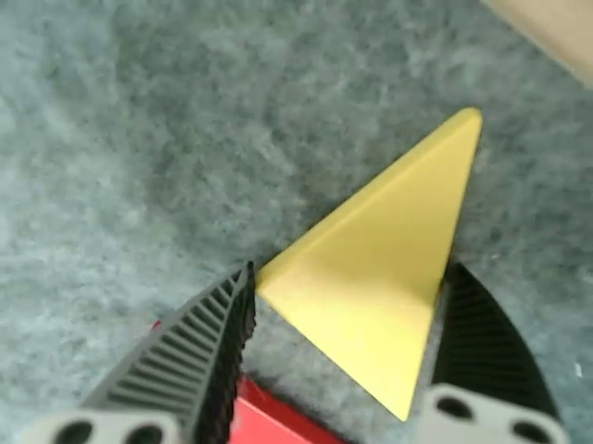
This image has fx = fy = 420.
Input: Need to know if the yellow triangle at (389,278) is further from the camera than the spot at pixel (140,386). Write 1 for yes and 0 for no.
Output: 1
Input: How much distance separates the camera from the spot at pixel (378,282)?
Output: 0.119 meters
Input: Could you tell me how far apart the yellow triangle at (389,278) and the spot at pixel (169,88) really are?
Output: 0.077 meters
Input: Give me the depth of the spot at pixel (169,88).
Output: 0.103 meters
